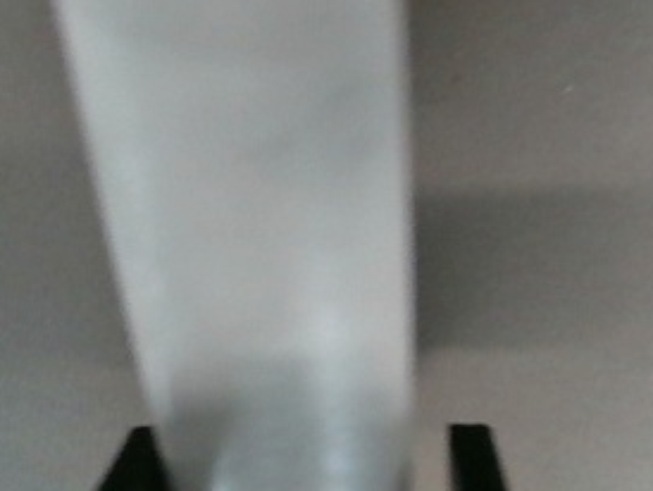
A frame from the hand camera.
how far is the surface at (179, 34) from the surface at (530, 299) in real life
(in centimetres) About 10 cm
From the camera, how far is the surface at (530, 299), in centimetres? About 17 cm
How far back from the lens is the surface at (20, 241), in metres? About 0.18 m
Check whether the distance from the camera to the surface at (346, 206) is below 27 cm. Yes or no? Yes
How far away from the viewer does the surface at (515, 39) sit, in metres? About 0.14 m
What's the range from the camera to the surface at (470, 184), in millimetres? About 161 mm
